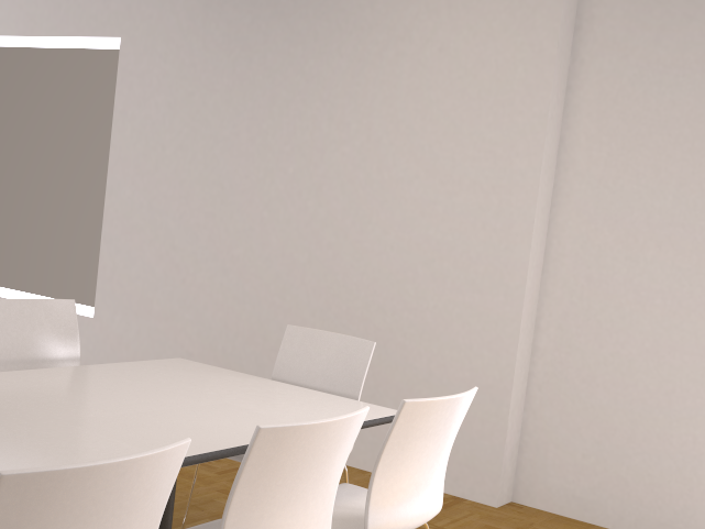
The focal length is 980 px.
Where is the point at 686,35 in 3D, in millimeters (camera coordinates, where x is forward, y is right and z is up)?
(4786, 1659, 1136)

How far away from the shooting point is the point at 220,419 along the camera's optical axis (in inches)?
128

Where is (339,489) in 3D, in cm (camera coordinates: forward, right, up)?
(344, -5, -80)

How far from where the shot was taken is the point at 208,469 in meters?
5.28

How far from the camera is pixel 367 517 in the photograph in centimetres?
293

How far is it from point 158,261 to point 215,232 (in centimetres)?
52

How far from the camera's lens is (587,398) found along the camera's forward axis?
502 centimetres

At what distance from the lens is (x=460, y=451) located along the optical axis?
206 inches

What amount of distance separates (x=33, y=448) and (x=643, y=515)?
10.8ft

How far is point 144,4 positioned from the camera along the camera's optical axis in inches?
263

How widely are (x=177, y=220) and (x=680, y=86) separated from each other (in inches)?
129

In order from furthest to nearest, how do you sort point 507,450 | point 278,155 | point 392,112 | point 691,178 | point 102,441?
point 278,155
point 392,112
point 507,450
point 691,178
point 102,441

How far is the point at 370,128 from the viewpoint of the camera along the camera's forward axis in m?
5.63

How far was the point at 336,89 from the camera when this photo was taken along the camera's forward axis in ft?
18.9

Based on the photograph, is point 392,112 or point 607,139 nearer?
point 607,139

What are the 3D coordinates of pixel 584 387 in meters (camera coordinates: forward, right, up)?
(5.04, 1.22, -0.65)

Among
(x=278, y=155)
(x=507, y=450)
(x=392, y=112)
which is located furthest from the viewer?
(x=278, y=155)

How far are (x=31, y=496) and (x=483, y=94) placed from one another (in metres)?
3.89

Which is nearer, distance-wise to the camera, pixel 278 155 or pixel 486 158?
pixel 486 158

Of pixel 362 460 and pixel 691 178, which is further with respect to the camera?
pixel 362 460

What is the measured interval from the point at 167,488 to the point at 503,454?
3.23 metres

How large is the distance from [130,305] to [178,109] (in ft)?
4.45

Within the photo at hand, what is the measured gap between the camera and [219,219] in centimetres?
626
